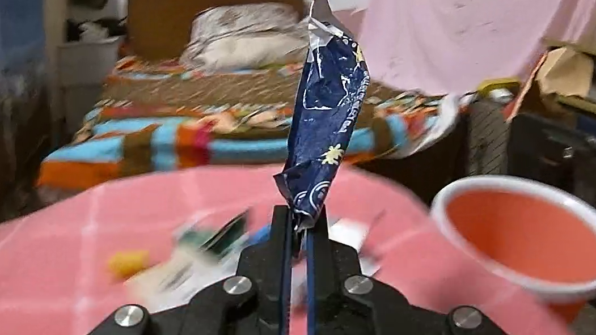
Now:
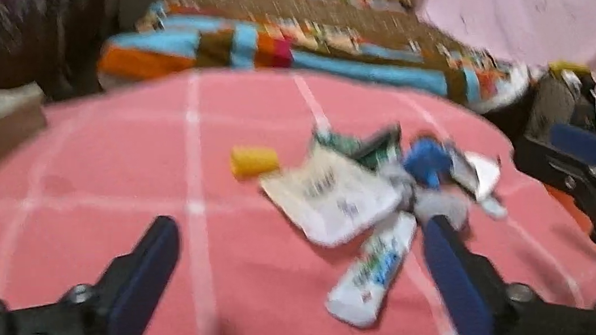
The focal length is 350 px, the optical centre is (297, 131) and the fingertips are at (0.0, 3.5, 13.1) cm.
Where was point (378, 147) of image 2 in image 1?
[227, 235]
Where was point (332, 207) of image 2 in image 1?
[177, 296]
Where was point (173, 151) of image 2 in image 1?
[72, 259]
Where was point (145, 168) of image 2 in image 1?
[50, 276]
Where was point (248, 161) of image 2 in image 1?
[120, 265]
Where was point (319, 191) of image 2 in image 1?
[168, 285]
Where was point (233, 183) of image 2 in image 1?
[113, 282]
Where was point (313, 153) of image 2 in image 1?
[174, 251]
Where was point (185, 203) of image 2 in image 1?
[76, 302]
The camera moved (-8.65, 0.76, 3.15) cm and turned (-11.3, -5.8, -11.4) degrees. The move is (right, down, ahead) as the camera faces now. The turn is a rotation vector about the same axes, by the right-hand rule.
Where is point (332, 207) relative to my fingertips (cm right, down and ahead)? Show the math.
In image 1: (177, 296)
Lens distortion: too large to triangulate
Estimated depth ≈ 18.3 cm
Right of the camera = (x − centre x) × depth / focal length = (332 − 297) × 18.3 / 350 = 1.8 cm
Down from the camera = (y − centre y) × depth / focal length = (207 − 131) × 18.3 / 350 = 4.0 cm
From the fingertips = (right, down, depth) − fingertips = (1.8, 4.0, 18.3) − (0.0, 3.5, 13.1) = (1.8, 0.5, 5.2) cm
Between the fingers? no
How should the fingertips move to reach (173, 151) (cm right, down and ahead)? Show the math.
In image 1: (72, 259)
Lens distortion: too large to triangulate
Estimated depth ≈ 22.0 cm
Right of the camera ≈ -8.2 cm
Down from the camera ≈ 1.3 cm
From the fingertips = (right, down, depth) − fingertips = (-8.2, 1.3, 22.0) − (0.0, 3.5, 13.1) = (-8.2, -2.2, 8.9) cm
Between the fingers? no
